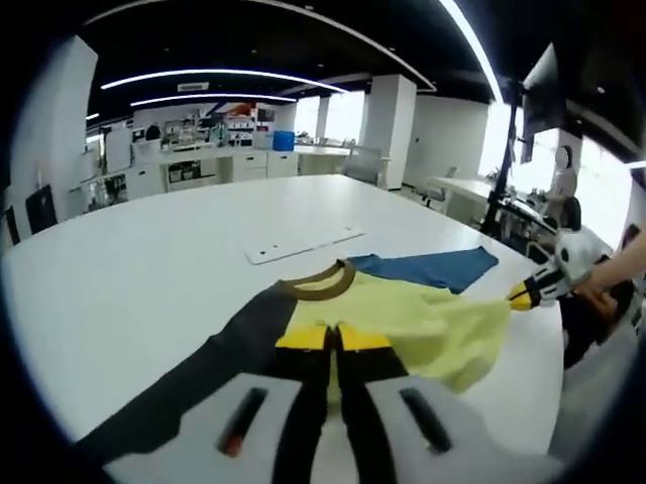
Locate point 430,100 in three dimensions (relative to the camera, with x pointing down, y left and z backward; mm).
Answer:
(-3254, -2368, -3902)

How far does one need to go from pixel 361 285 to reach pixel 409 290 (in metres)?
0.083

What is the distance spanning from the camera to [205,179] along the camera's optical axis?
3.818 meters

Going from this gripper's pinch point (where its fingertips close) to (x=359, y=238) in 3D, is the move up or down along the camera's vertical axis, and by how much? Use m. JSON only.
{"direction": "up", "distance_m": 0.046}

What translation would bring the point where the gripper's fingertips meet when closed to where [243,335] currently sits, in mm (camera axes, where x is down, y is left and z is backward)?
(67, 101, -93)

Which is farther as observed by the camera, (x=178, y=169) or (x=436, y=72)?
(x=178, y=169)

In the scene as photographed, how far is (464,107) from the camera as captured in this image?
132.52 inches

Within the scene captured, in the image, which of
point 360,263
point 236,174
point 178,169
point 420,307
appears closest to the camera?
point 420,307

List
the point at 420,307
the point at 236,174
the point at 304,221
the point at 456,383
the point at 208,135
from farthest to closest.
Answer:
the point at 208,135 → the point at 236,174 → the point at 304,221 → the point at 420,307 → the point at 456,383

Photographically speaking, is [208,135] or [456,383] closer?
[456,383]

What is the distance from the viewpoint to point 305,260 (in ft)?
1.291

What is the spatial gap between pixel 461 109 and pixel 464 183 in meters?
2.703

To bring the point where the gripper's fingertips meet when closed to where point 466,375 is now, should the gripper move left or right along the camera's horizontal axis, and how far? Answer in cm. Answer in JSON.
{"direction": "right", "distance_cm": 16.9}

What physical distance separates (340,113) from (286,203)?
584.0 cm

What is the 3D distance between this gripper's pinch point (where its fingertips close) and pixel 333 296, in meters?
0.185

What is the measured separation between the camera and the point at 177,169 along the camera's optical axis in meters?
3.495

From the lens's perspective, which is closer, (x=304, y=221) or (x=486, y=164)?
(x=304, y=221)

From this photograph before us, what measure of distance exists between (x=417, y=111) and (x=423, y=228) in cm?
507.3

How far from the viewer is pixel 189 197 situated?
639 mm

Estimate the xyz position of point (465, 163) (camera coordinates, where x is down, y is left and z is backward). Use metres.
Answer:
(-1.585, -2.930, -3.763)

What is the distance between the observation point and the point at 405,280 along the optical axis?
36.0 centimetres

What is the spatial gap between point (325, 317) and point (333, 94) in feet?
22.021

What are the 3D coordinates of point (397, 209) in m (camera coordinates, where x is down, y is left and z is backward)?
(-0.099, -0.239, -0.742)

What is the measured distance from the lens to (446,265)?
423 millimetres

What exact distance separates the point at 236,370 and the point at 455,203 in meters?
2.582

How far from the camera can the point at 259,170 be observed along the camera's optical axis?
2.162m

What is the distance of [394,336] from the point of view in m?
0.231
